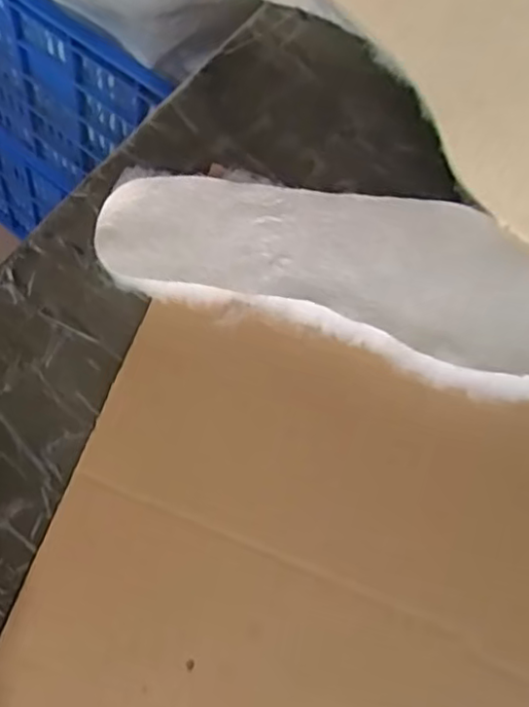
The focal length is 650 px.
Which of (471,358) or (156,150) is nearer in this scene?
(471,358)

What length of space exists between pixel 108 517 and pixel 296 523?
0.09 meters

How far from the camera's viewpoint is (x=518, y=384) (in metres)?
0.35

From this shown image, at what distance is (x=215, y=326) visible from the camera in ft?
1.14

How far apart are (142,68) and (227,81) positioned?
279 mm

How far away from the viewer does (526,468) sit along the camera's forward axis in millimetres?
350

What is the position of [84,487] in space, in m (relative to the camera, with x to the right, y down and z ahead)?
(-0.093, 0.068, 0.313)

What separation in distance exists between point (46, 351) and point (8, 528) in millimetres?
96

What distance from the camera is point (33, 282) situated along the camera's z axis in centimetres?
34.9

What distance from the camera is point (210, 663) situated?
0.29 meters

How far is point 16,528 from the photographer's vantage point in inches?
11.87

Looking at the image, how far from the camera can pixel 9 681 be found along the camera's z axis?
272 millimetres

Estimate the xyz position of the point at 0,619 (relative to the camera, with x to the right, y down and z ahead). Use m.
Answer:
(-0.127, 0.128, 0.284)

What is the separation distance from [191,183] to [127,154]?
55 millimetres

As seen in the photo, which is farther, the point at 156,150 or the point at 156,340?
the point at 156,150

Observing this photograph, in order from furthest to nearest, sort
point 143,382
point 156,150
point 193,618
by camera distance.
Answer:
point 156,150, point 143,382, point 193,618

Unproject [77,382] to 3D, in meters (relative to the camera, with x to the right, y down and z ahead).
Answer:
(-0.103, 0.016, 0.335)

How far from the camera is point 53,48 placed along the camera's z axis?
0.74 m

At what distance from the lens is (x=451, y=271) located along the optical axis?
382mm

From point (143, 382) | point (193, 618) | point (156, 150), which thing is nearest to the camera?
point (193, 618)

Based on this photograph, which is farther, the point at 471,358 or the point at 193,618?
the point at 471,358

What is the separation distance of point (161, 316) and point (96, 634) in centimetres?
16.4

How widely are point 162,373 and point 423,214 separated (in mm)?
169
